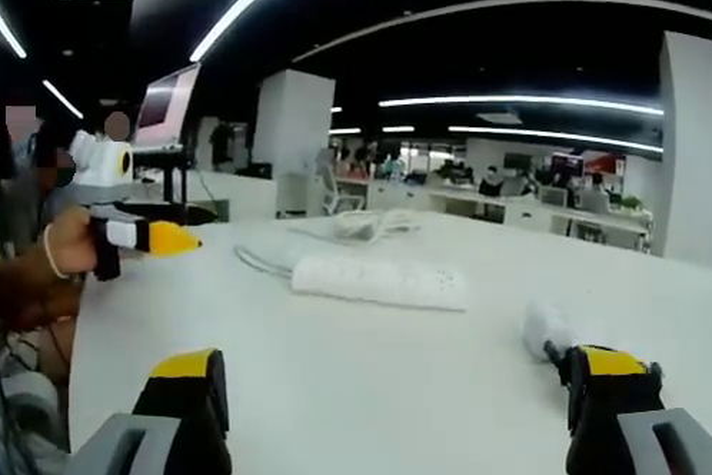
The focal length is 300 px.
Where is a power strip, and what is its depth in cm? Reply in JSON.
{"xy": [379, 282], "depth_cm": 34.0}
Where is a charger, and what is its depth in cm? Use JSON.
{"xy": [551, 331], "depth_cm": 22.1}
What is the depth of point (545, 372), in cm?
20.8
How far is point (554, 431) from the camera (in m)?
0.141
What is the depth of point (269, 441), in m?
0.124
